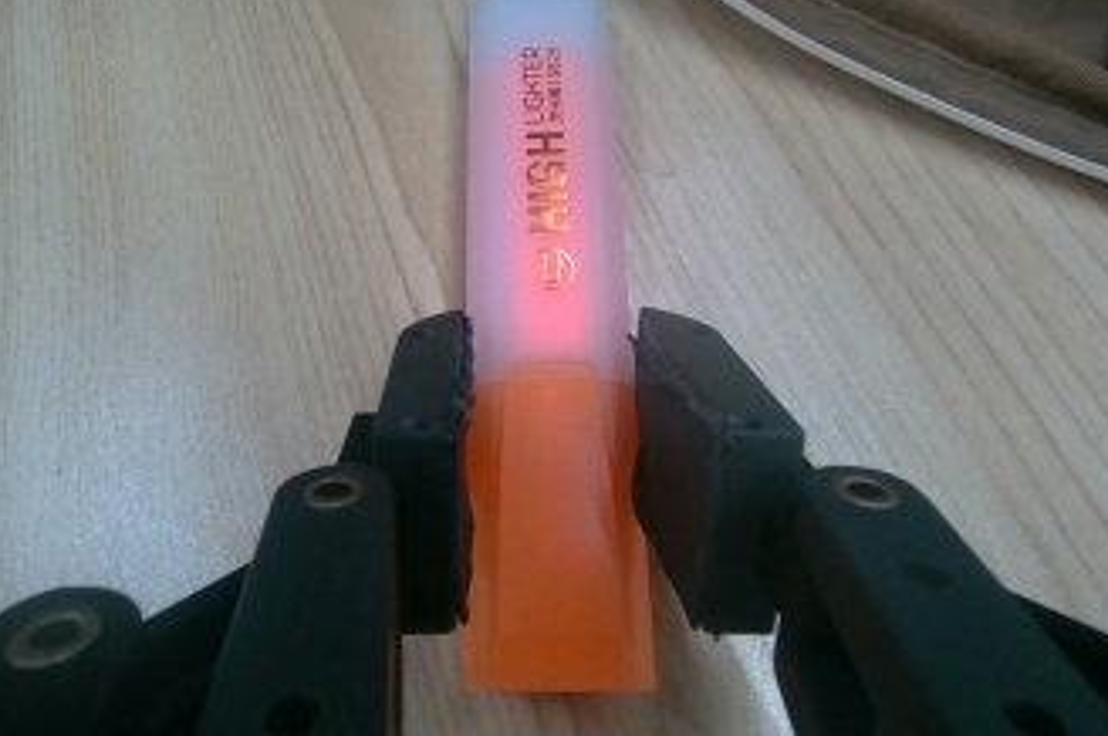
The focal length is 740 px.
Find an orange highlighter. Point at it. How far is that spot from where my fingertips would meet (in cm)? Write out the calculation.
Where the fingertips would meet: pixel (546, 386), depth: about 11.2 cm
Orange highlighter: pixel (562, 626), depth: about 7.9 cm
Forward = object depth - fingertip depth = 7.9 - 11.2 = -3.3 cm
Right of the fingertips: about -0.1 cm
Down from the fingertips: about 2.3 cm
Distance = sqrt(forward^2 + right^2 + down^2) = sqrt((-3.3)^2 + (-0.1)^2 + 2.3^2) = 4.0 cm
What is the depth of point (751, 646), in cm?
10.0
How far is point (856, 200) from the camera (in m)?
0.13
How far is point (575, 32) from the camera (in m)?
0.11
